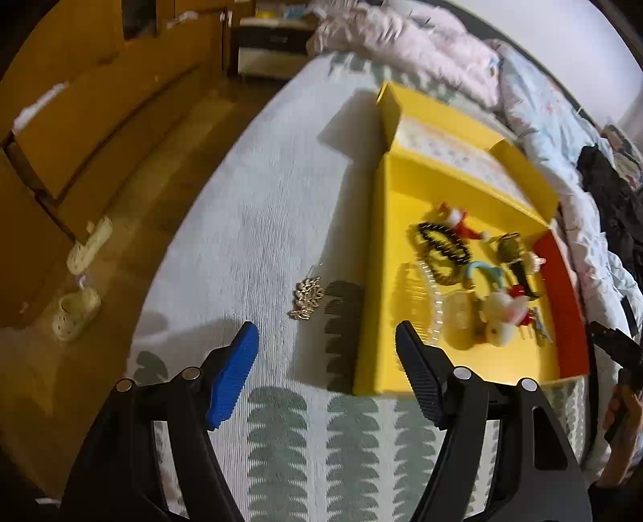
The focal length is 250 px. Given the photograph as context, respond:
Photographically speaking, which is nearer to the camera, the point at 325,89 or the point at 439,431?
the point at 439,431

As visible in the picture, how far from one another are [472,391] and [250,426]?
0.533ft

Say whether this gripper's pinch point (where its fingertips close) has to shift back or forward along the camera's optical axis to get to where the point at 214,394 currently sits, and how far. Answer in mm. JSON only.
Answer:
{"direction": "back", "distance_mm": 64}

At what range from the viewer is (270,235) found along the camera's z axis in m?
0.234

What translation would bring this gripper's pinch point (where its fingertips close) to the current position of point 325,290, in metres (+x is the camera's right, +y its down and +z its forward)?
(0.002, -0.010, 0.084)

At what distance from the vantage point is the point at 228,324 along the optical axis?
0.628 feet

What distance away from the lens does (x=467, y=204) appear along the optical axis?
0.980ft

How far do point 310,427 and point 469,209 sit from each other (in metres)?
0.329

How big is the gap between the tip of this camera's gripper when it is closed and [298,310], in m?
0.073

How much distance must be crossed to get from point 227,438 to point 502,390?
184mm

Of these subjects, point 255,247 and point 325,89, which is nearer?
point 255,247

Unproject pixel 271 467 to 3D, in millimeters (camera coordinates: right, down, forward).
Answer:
(-39, 158, 138)

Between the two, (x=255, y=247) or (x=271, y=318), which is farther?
(x=255, y=247)

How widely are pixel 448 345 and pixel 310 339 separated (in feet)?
0.433

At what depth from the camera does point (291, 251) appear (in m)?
0.227

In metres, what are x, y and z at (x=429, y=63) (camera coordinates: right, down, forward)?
(0.329, -0.615, 0.534)

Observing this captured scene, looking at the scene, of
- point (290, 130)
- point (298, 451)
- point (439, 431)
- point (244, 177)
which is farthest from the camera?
point (290, 130)

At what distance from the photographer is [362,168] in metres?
0.297

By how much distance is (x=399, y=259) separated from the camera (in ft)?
0.824

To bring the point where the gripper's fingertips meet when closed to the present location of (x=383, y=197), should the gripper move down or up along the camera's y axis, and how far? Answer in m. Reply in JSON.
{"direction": "up", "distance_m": 0.096}

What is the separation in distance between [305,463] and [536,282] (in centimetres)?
38.9

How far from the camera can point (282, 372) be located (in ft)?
0.579

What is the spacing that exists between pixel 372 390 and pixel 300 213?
7.10 inches

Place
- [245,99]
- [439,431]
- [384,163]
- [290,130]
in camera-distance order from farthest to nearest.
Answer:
[245,99] > [290,130] > [384,163] > [439,431]

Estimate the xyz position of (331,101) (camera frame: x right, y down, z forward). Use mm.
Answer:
(15, -292, 388)

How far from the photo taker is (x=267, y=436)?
152mm

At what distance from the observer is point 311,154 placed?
299mm
